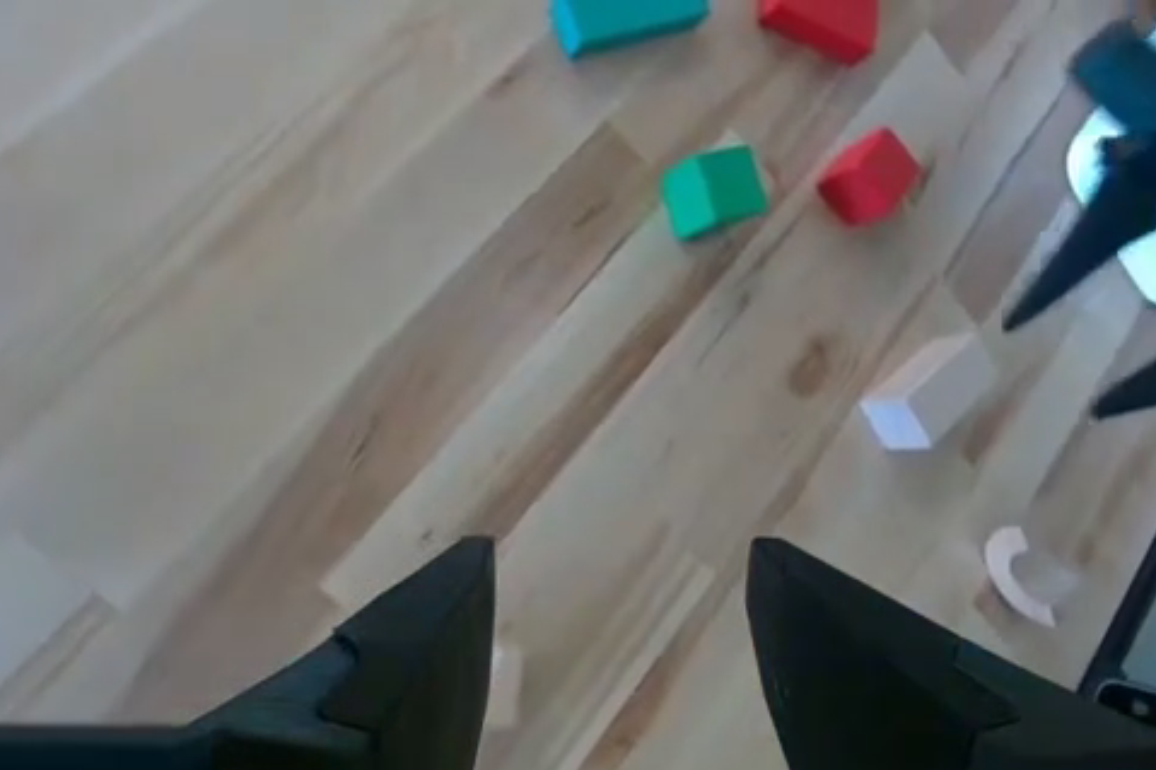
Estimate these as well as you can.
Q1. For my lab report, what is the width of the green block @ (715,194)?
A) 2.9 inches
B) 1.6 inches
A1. B

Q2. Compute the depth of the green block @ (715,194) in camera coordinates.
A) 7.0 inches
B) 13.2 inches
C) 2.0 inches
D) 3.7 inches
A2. B

